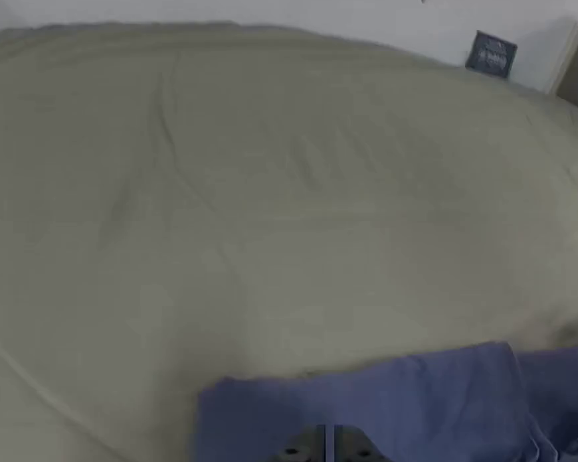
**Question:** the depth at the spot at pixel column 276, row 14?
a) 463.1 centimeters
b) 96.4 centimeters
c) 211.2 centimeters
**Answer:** b)

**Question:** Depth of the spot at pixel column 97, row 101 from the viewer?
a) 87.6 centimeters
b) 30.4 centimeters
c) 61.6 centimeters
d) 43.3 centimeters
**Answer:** d)

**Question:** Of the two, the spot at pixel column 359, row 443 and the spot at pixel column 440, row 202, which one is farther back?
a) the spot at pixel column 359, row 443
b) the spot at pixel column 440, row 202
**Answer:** b)

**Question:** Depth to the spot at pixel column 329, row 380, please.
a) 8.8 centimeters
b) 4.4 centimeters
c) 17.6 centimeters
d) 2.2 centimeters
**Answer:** c)

